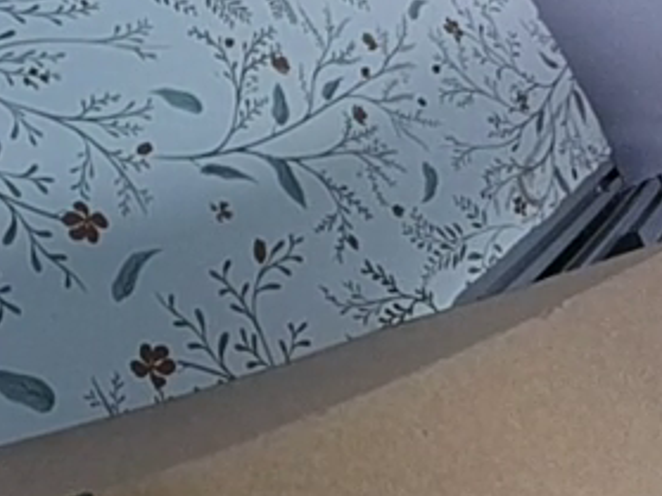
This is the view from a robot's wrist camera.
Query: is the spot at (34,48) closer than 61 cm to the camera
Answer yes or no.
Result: Yes.
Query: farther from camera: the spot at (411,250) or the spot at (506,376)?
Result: The spot at (411,250).
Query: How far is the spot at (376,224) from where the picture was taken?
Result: 42.7 cm.
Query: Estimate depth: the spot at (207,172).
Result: 36.2 cm.
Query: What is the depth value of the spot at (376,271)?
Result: 41.6 cm.
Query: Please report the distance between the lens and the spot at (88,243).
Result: 31.0 cm.
